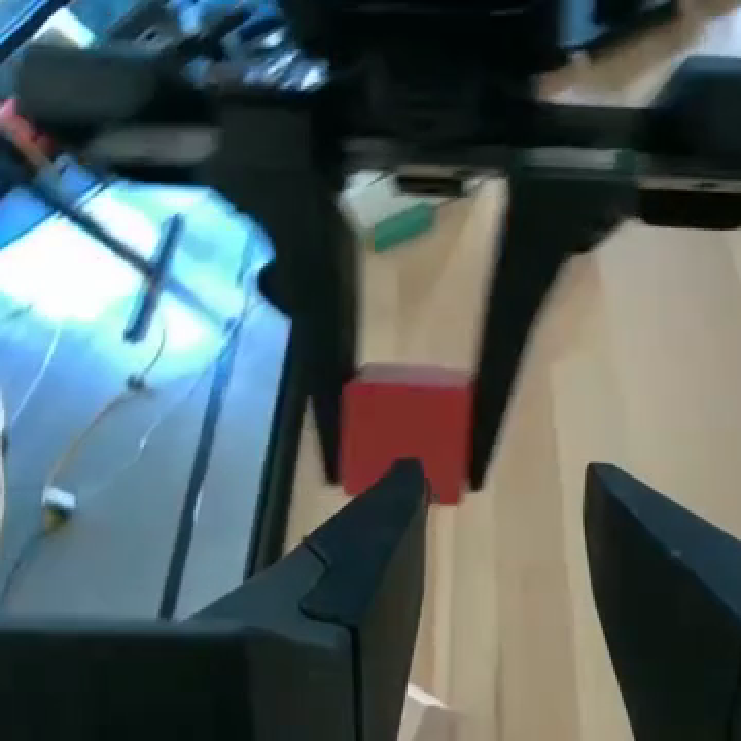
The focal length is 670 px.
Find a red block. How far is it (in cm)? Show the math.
Pixel: (406, 402)
Endpoints: (342, 430), (468, 437)
Span in pixels = sqrt((468 - 342)^2 + (437 - 430)^2) = 126 px
Real span ≈ 3.0 cm
Depth = focal length * real span / span in pixels = 670 * 3.0 / 126 = 16.0 cm
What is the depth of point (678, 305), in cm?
46.4
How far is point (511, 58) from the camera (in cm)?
14.8
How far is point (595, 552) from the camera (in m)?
0.10
